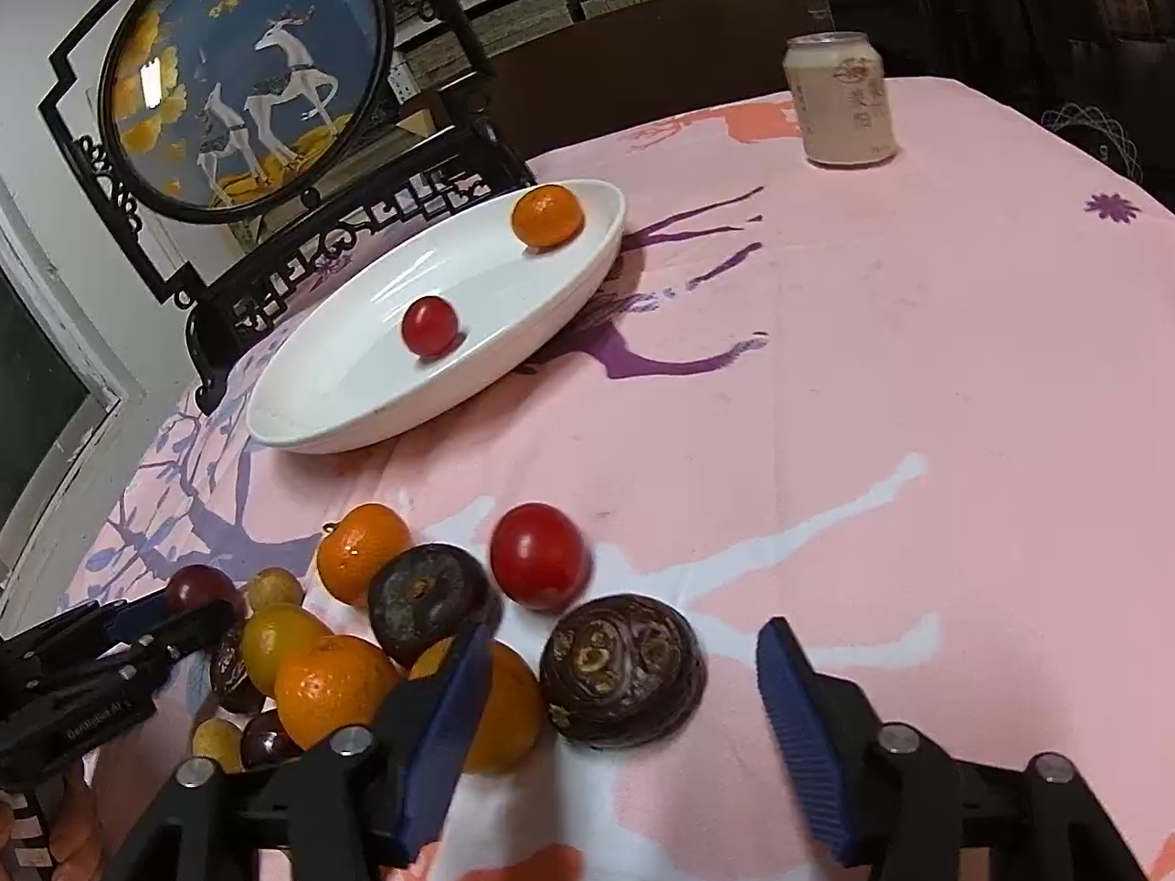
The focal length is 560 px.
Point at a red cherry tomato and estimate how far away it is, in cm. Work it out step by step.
Location: (540, 557)
Edge pixels: (503, 591), (572, 523)
Size in pixels = √((572 − 503)² + (591 − 523)²) = 97 px
Physical size ≈ 2.8 cm
Depth = focal length × physical size / size in pixels = 560 × 2.8 / 97 = 16.2 cm
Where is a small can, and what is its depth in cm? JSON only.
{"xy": [834, 70], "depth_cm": 25.4}
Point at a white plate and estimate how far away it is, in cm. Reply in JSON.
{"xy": [342, 384], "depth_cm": 32.2}
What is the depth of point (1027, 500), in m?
0.129
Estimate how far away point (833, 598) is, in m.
0.136
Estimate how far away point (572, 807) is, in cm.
12.4
